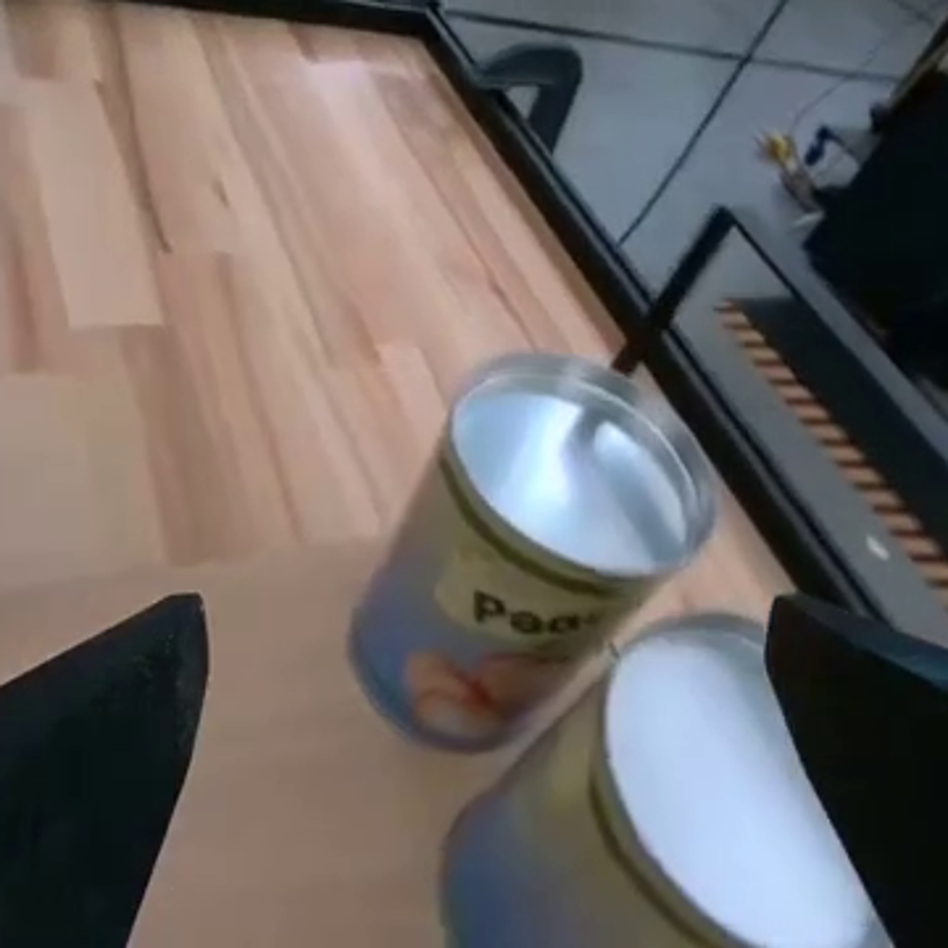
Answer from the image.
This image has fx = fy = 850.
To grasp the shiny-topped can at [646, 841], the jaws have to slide right.
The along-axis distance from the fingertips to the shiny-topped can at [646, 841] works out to 1.7 centimeters.
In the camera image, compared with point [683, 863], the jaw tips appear higher.
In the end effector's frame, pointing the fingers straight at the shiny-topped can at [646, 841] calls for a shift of 2.7 centimeters right and 5.2 centimeters down.
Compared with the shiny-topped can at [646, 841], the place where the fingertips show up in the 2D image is higher.
